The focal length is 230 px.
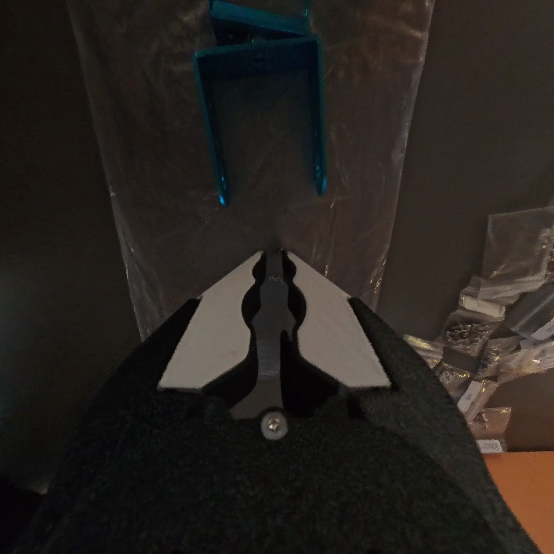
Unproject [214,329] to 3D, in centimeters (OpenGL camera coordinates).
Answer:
(-2.2, -1.8, -8.0)

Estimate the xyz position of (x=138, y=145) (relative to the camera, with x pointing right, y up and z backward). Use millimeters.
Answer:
(-79, 75, -133)

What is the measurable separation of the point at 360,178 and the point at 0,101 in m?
0.20

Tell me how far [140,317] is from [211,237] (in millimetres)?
81

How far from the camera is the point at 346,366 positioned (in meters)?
0.07

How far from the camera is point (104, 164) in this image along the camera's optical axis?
0.14 meters

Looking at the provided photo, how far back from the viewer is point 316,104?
0.12 m

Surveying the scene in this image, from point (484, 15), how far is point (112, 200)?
0.22m

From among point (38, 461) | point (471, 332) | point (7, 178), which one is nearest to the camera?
point (7, 178)

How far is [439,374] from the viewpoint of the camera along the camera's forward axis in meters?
0.20

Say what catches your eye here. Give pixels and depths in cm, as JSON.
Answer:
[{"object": "U-bracket", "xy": [258, 60], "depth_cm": 10.9}]

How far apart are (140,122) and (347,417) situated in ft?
0.55

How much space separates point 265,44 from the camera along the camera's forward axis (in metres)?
0.10

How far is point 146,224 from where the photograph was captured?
14.8 cm

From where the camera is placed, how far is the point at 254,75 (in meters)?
0.12

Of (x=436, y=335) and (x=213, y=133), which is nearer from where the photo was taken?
(x=213, y=133)

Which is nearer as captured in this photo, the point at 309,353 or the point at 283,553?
the point at 283,553

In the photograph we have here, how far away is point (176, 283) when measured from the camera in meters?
0.16
